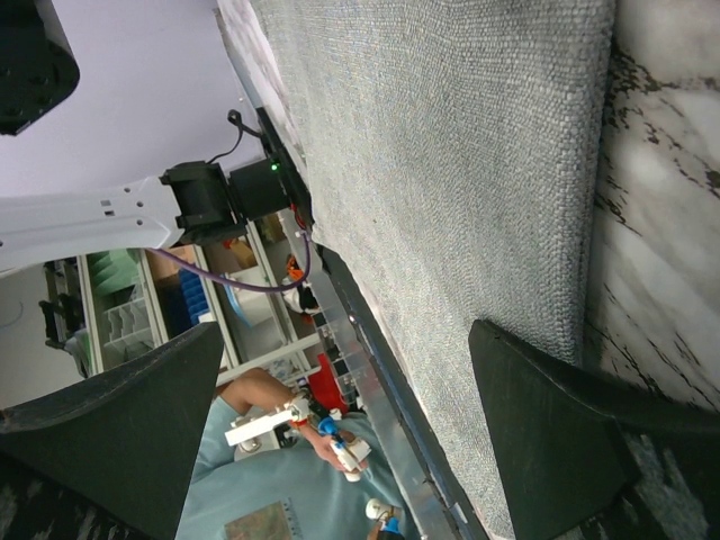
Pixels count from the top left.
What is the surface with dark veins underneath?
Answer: The grey woven cloth.
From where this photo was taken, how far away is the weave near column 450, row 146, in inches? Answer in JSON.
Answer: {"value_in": 4.7}
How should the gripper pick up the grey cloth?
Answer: Pinch a loose edge or fold gently between the two fingers and lift slowly so it doesn't slip.
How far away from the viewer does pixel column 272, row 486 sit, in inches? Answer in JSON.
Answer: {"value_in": 41.5}
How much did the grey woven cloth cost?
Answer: The photo can't show what the cloth cost.
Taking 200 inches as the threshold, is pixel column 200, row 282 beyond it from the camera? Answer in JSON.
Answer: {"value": false}
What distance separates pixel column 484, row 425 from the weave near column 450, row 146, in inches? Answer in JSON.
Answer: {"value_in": 4.9}
